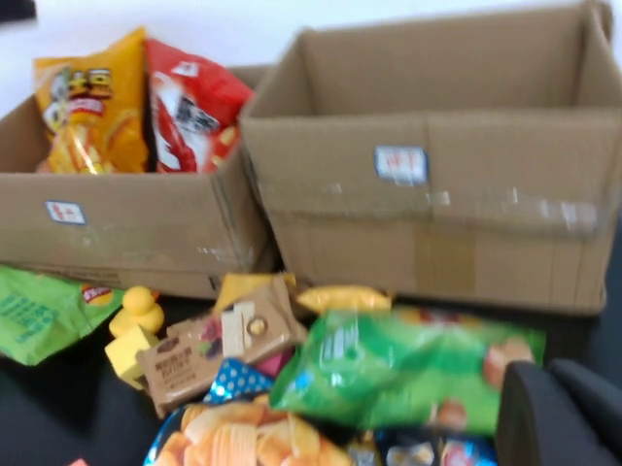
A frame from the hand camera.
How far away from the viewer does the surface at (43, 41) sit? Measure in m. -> 0.681 m
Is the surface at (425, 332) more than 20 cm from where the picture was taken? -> yes
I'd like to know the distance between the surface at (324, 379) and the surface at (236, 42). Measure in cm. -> 40.6 cm
